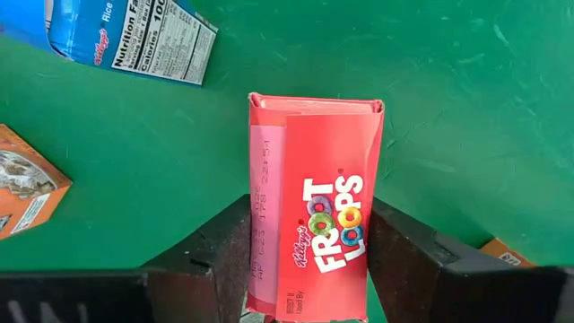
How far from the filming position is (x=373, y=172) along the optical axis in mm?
86

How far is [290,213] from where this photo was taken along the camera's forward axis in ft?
0.278

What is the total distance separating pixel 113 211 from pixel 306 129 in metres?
0.218

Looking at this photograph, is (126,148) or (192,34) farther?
(126,148)

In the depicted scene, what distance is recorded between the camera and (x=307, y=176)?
8.3 centimetres

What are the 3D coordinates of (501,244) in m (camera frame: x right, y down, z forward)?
(0.150, 0.058, 0.201)

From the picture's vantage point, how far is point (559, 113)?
188 millimetres

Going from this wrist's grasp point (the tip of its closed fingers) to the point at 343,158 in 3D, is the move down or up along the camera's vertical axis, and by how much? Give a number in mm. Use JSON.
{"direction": "up", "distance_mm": 19}

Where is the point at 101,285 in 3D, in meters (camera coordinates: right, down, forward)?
(-0.022, 0.015, 0.035)

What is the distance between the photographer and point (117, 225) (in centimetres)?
23.8

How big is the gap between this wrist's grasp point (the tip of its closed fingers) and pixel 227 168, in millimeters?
124

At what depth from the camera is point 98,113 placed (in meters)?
0.226

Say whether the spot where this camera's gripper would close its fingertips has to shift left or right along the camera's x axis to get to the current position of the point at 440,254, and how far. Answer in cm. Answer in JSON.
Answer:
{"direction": "right", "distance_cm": 2.3}

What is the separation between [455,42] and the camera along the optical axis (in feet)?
0.621

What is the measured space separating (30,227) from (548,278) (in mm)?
304

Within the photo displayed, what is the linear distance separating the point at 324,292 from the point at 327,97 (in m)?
0.144

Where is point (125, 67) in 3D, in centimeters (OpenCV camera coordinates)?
(-7.0, -4.0, 12.6)

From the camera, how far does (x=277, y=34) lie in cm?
20.2

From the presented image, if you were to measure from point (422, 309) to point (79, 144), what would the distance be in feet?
0.857

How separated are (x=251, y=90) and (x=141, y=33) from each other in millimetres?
92

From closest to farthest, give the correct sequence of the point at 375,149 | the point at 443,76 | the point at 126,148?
1. the point at 375,149
2. the point at 443,76
3. the point at 126,148

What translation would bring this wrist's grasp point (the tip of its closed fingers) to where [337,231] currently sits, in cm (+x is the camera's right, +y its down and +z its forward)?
(0.5, 0.2, -2.3)

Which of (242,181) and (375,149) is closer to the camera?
(375,149)

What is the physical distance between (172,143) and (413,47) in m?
0.184

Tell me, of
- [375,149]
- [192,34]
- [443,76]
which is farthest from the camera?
[443,76]

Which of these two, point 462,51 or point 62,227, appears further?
point 62,227

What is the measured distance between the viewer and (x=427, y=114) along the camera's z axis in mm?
197
